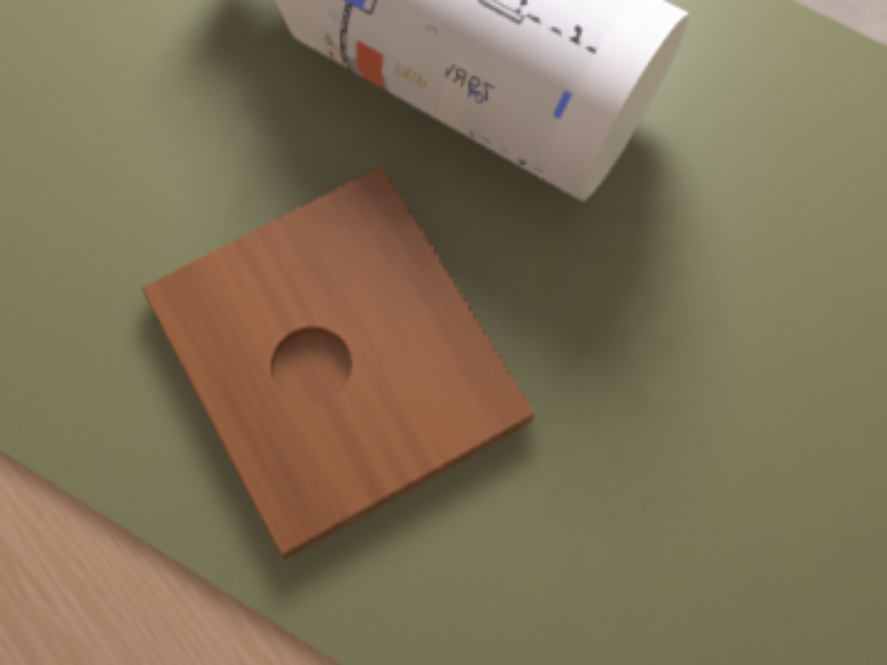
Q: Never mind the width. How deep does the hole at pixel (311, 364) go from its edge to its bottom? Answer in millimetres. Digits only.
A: 6
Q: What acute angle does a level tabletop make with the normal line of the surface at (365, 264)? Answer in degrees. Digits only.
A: 90
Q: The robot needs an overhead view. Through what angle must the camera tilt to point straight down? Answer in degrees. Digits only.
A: 19
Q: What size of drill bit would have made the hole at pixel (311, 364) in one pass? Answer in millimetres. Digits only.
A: 27
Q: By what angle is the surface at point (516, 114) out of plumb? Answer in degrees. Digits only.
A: 25
